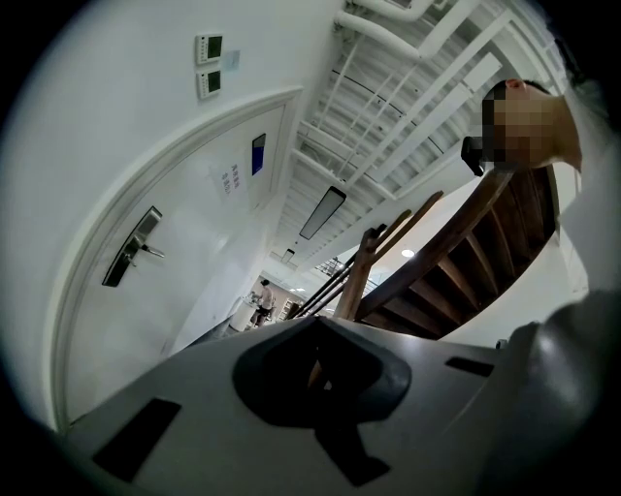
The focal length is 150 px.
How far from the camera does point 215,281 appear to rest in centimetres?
134.9

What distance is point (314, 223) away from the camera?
1989mm

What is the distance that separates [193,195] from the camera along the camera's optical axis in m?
0.524

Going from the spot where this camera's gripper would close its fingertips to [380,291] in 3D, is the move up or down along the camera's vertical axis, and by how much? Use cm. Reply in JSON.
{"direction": "down", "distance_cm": 33.8}

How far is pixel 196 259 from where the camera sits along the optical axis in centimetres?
80.4

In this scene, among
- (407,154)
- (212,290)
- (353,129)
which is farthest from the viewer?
(212,290)

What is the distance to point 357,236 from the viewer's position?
2146 millimetres

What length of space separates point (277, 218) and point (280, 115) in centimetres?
207.8

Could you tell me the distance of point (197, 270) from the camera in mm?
886

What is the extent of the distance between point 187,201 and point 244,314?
3.554 m

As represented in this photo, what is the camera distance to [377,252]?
1.413 m

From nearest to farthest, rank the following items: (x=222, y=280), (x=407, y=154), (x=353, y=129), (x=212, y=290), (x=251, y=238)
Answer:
(x=407, y=154) < (x=353, y=129) < (x=212, y=290) < (x=222, y=280) < (x=251, y=238)

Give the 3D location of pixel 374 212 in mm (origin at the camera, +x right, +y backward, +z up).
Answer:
(743, -1693, 424)

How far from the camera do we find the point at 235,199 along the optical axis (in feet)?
2.954

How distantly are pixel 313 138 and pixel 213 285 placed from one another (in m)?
1.729

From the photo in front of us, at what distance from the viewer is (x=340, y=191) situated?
1418mm

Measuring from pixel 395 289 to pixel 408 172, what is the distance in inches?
43.43

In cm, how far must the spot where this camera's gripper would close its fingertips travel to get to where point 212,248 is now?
113.2

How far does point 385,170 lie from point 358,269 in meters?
0.983

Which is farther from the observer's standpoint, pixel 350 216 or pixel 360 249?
pixel 350 216

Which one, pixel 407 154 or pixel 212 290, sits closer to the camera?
pixel 407 154

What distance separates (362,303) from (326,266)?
364.8 centimetres

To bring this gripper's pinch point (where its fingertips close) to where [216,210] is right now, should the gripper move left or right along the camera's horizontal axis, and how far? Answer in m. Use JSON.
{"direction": "left", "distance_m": 0.586}

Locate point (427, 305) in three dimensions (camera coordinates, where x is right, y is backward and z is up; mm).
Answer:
(1068, -1115, -551)

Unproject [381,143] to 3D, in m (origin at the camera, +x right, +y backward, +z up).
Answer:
(0.487, -0.860, 0.739)

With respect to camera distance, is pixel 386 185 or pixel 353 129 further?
pixel 386 185

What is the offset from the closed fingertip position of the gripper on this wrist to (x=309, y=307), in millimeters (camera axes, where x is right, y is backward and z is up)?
(-80, -2225, -959)
